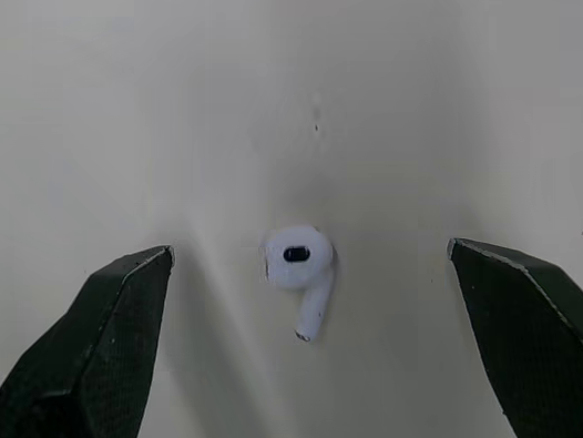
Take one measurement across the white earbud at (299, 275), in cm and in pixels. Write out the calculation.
Real size ≈ 3.1 cm
Opposite edges: (297, 226), (303, 339)
Apparent size = √((303 - 297)² + (339 - 226)²) = 113 px
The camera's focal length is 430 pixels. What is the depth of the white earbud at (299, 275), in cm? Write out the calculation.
Depth = focal length · real size / apparent size = 430 · 3.1 / 113 = 11.8 cm
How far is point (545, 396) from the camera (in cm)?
6.8
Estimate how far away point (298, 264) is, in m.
0.112
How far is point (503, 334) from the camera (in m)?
0.079
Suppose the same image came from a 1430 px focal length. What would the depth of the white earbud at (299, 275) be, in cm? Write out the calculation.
Depth = focal length · real size / apparent size = 1430 · 3.1 / 113 = 39.2 cm
